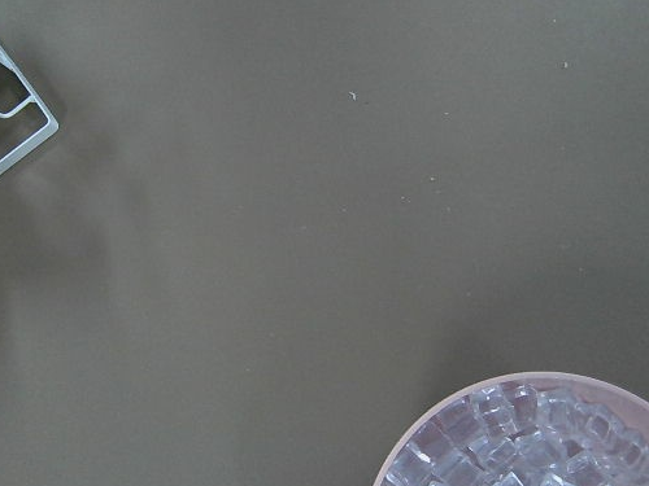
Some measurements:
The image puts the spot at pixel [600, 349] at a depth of 42.3 centimetres.
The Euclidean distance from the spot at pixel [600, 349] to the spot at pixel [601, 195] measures 10.8 centimetres.
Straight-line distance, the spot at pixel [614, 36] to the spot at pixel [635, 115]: 6.0 centimetres.
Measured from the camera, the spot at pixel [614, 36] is 44.8 centimetres away.
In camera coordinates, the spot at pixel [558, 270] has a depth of 43.1 centimetres.
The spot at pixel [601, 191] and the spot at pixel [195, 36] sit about 31.8 centimetres from each other.
